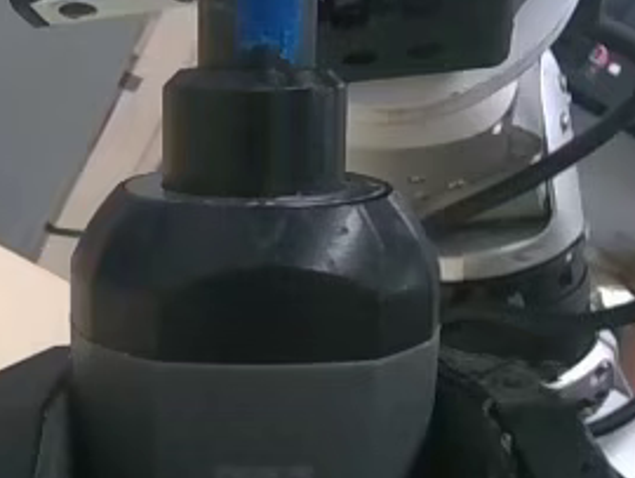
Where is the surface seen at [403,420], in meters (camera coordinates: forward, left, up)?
(0.077, -0.007, -0.015)

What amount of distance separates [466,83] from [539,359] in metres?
0.146

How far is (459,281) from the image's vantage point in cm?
25.8

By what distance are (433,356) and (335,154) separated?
19 millimetres

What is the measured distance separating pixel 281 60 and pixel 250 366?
27mm

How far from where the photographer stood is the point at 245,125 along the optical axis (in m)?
0.077

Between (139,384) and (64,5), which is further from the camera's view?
(64,5)

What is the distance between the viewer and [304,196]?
0.259 ft

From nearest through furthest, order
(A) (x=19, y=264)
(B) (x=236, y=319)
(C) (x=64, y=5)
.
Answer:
(B) (x=236, y=319)
(C) (x=64, y=5)
(A) (x=19, y=264)

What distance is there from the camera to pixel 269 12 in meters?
0.080

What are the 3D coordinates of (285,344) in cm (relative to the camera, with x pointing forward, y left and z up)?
(7.1, 0.3, -0.8)

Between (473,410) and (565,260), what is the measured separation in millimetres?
191

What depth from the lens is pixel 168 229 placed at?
7.4 centimetres

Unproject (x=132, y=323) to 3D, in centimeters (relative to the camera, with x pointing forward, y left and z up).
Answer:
(7.3, 1.5, -0.7)

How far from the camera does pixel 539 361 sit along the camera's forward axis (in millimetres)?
275

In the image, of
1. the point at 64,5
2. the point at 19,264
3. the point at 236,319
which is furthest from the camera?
the point at 19,264

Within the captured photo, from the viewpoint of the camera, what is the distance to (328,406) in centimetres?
7.3

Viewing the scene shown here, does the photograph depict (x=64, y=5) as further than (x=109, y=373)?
Yes

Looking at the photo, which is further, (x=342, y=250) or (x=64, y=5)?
(x=64, y=5)

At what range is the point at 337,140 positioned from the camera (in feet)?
0.270

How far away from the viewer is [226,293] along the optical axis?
0.071 metres
